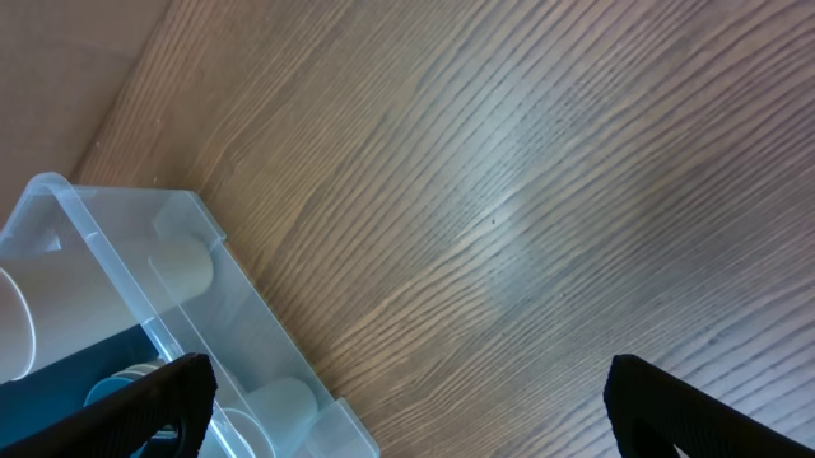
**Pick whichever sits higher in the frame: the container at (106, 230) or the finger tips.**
the container at (106, 230)

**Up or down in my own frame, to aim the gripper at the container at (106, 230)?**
down

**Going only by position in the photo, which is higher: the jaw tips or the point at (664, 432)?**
the jaw tips

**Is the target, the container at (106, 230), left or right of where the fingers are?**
left

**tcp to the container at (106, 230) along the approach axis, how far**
0.212m

